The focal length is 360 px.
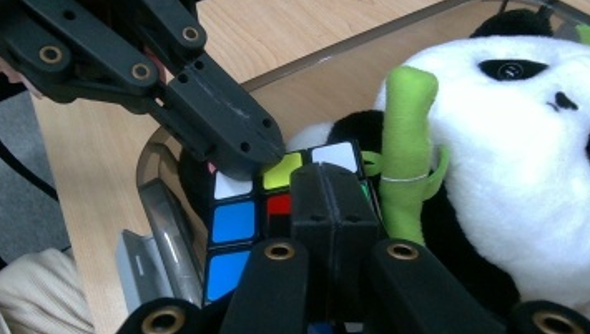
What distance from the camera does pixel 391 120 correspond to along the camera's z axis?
131 mm

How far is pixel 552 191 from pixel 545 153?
0.051 ft

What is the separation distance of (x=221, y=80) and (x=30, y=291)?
1.126ft

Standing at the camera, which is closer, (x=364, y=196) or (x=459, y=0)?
(x=364, y=196)

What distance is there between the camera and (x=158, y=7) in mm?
113

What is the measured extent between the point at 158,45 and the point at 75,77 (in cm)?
3.0

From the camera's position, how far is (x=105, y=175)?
0.320 metres

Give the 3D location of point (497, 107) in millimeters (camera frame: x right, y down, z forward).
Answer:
(85, -25, 155)

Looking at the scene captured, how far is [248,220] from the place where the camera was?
0.106 m

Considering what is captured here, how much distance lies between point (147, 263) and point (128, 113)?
25.1 cm

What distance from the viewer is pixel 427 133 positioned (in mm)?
136

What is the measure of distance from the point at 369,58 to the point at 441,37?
0.151 ft

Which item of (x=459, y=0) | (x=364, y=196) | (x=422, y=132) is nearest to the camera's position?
(x=364, y=196)

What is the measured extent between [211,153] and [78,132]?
0.310m

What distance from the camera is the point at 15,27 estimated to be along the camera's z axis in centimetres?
9.2

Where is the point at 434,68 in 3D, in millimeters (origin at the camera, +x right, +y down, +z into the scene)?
(67, -47, 177)

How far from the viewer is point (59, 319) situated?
311mm

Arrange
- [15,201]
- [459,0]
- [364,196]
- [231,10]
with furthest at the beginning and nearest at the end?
[15,201] > [231,10] > [459,0] > [364,196]

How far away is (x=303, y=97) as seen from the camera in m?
0.193

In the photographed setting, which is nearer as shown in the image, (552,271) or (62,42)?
(62,42)

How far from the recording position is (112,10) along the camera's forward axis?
12.6cm

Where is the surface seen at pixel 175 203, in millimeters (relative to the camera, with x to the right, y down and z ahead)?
(-52, 16, 155)

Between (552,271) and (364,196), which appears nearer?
(364,196)
